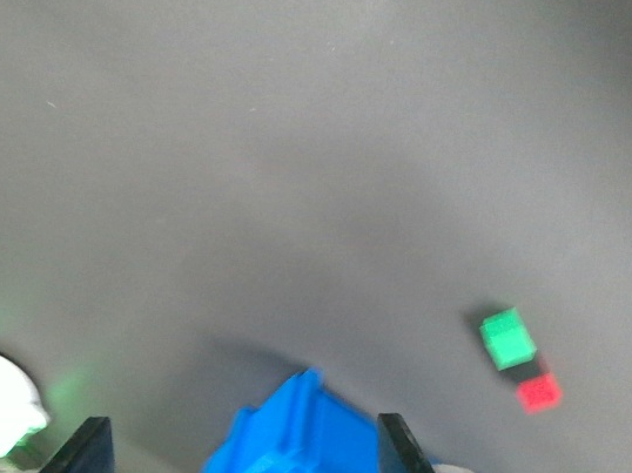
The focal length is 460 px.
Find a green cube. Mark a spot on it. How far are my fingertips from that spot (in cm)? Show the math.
Where the fingertips would meet: at (246, 444), depth ≈ 16.4 cm
Green cube: at (510, 344), depth ≈ 45.0 cm
Forward = object depth − fingertip depth = 45.0 − 16.4 = 28.6 cm
Right of the fingertips ≈ 24.4 cm
Down from the fingertips ≈ 0.9 cm
Straight-line distance = √(forward² + right² + down²) = √(28.6² + 24.4² + 0.9²) = 37.6 cm
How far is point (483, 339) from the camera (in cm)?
49.7
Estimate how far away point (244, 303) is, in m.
0.531
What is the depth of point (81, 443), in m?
0.130
